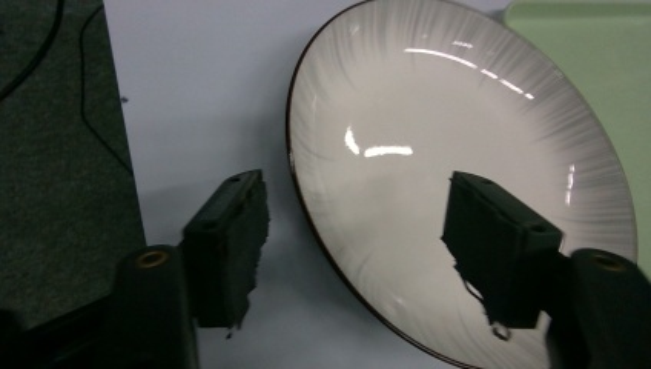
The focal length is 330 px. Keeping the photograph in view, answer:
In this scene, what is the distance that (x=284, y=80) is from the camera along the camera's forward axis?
17.0 centimetres

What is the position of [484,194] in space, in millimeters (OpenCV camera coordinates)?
(40, 2, 85)

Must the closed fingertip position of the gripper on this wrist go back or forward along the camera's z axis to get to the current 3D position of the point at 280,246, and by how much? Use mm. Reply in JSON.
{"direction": "forward", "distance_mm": 28}

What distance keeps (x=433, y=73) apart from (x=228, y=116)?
0.404 feet

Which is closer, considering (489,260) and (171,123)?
(489,260)

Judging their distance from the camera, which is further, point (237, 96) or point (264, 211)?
point (237, 96)

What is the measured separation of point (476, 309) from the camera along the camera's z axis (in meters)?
0.154

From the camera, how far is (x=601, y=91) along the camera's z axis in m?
0.250

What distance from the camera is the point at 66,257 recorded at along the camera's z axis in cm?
61.5

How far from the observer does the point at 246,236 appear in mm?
84

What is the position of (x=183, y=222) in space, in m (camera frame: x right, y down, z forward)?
(-0.057, 0.015, 0.132)

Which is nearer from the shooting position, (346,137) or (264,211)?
(264,211)

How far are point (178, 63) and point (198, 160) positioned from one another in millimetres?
50

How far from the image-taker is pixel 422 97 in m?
0.194

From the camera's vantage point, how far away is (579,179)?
182 millimetres

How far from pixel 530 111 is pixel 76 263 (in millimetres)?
746

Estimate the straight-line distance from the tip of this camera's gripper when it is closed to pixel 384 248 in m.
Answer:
0.050

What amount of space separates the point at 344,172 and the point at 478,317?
0.091 metres

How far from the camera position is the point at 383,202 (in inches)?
6.40

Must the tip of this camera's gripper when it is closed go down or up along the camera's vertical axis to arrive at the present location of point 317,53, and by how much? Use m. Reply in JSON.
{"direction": "up", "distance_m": 0.068}

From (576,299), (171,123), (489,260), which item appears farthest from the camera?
(171,123)

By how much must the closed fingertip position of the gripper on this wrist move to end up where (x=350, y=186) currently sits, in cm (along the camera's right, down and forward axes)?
(0.2, -0.6, 4.7)

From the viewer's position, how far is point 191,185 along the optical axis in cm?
13.8

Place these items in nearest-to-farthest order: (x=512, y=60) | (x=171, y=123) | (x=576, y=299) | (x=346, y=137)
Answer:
(x=576, y=299) < (x=171, y=123) < (x=346, y=137) < (x=512, y=60)

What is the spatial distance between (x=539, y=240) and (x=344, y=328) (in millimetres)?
91

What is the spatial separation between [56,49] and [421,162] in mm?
910

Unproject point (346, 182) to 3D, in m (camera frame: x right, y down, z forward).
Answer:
(0.010, -0.001, 0.160)
